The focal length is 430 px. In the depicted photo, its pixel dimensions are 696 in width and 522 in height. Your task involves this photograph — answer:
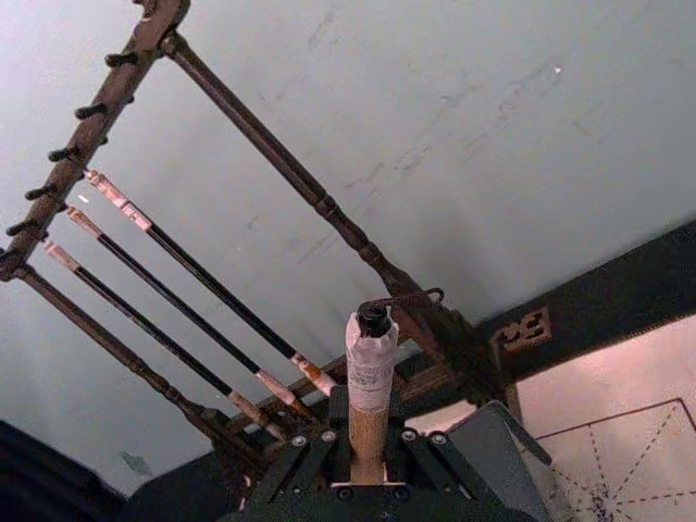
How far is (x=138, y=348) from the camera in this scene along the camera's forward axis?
59.3 centimetres

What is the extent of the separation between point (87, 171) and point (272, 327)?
280mm

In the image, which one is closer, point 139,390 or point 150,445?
point 139,390

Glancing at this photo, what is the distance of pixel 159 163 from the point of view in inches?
16.27

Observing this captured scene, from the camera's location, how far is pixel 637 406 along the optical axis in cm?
24.8

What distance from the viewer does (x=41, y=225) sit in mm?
321

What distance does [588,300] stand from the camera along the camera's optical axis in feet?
1.11

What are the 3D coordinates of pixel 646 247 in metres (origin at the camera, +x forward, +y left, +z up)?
(0.337, -0.239, 0.011)

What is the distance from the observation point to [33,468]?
0.82 meters

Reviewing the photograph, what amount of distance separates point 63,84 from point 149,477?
0.74m

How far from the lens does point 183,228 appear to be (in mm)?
452

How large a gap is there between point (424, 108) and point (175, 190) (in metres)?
0.26

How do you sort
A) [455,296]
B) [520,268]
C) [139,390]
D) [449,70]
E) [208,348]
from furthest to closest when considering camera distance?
1. [139,390]
2. [208,348]
3. [455,296]
4. [520,268]
5. [449,70]

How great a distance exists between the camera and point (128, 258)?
310 mm

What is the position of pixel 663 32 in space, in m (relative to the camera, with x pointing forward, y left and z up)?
(0.269, -0.201, 0.145)

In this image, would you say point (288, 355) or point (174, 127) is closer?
point (288, 355)

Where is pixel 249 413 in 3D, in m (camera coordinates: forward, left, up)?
(0.364, 0.082, -0.130)

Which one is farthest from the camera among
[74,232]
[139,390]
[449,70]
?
[139,390]

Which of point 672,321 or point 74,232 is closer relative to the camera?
point 672,321

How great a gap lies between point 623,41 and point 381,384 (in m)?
0.29

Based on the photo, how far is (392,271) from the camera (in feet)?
0.91

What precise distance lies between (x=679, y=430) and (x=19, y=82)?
57.5 centimetres

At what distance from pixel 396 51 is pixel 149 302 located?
41.4cm
